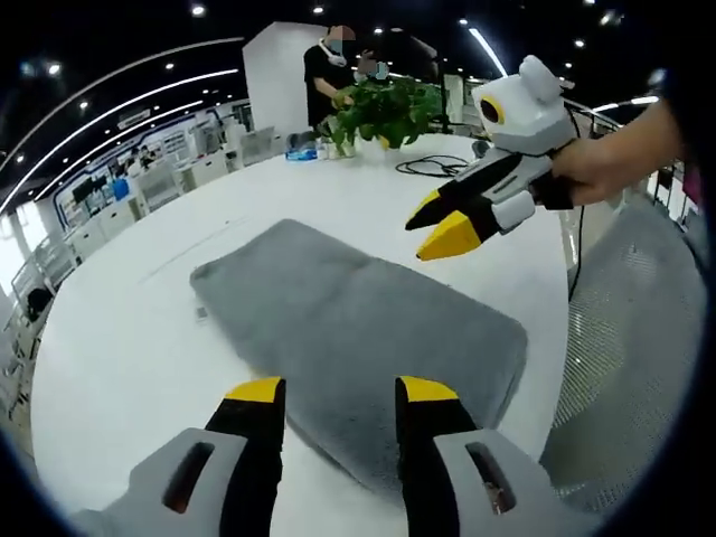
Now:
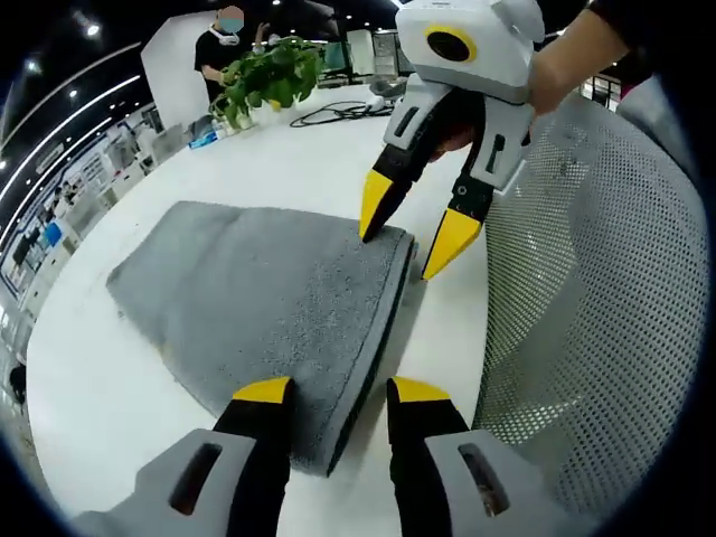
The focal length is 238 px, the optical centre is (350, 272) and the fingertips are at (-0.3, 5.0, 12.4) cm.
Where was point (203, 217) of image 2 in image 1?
[320, 249]
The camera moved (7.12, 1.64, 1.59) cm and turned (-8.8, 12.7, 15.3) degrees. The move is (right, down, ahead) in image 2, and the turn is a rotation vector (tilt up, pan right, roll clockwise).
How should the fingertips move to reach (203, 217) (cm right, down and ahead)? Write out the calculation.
Match in image 1: (320, 249)
Lens distortion: too large to triangulate
Estimated depth ≈ 23.8 cm
Right of the camera ≈ -17.5 cm
Down from the camera ≈ -6.5 cm
From the fingertips = (right, down, depth) - fingertips = (-17.5, -6.5, 23.8) - (-0.3, 5.0, 12.4) = (-17.2, -11.5, 11.4) cm
Is that point where the fingertips would close? no
